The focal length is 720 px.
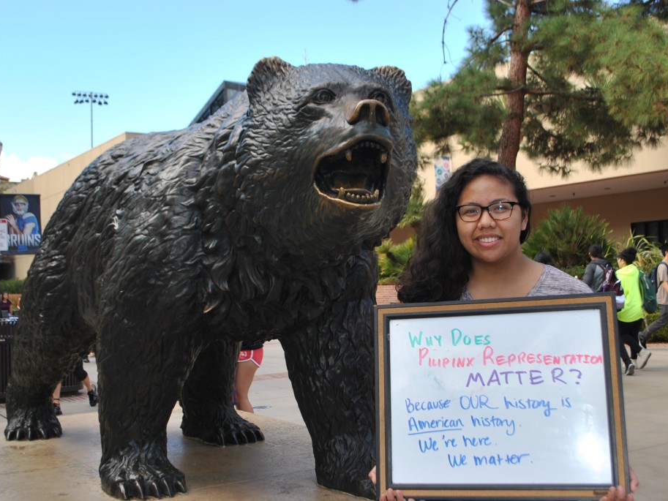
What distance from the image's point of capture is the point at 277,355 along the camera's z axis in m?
14.9

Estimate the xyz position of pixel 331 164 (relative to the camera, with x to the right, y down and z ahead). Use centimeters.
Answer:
(-1, -31, 260)

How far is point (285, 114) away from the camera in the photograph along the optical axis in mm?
2709

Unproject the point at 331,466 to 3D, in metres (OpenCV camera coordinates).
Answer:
(-0.01, 1.00, 3.32)

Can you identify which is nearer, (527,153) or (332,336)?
(332,336)

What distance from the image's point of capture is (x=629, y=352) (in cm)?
1248

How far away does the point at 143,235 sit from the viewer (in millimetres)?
3082

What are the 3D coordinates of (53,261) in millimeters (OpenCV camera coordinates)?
(-1603, 62, 4059)

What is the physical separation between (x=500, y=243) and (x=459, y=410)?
1.80ft

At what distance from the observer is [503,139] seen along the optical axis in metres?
14.4

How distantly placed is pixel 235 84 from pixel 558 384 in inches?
1243

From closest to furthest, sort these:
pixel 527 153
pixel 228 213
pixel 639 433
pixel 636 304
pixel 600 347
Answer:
pixel 600 347 → pixel 228 213 → pixel 639 433 → pixel 636 304 → pixel 527 153

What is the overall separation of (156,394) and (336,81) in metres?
1.59

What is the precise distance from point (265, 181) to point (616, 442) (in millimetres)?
1501

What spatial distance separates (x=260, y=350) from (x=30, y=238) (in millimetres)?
11055

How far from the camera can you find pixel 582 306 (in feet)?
6.62

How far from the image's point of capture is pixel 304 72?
112 inches

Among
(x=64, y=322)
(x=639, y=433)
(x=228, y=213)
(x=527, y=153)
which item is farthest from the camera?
(x=527, y=153)

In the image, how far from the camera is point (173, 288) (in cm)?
302

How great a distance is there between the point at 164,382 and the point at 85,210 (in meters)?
1.22

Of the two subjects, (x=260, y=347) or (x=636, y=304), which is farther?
(x=636, y=304)

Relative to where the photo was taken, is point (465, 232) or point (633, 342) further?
point (633, 342)

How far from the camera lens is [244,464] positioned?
3849 millimetres
